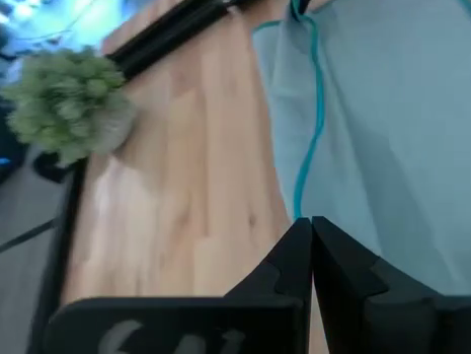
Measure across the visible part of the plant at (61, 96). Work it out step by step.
Physical size ≈ 13.8 cm
Edges: (30, 142), (93, 52)
Size in pixels = √((93 − 30)² + (142 − 52)²) = 110 px
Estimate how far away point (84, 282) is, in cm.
40.9
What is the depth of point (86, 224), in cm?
45.7
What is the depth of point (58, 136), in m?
0.396
